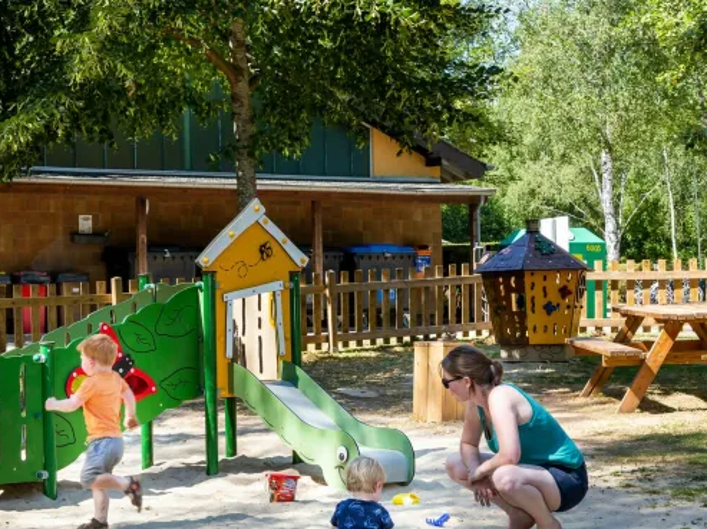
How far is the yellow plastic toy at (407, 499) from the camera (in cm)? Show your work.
Edges: (391, 499), (420, 498)
Physical size ≈ 17.9 cm
Size in pixels = √((420 - 391)² + (499 - 498)²) = 29 px
Focal length ≈ 1190 px
Depth = focal length × physical size / size in pixels = 1190 × 17.9 / 29 = 734.5 cm
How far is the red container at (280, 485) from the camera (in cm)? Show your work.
Edges: (265, 477), (300, 477)
Physical size ≈ 22.3 cm
Size in pixels = 300 - 265 = 35 px
Depth = focal length × physical size / size in pixels = 1190 × 22.3 / 35 = 758.2 cm
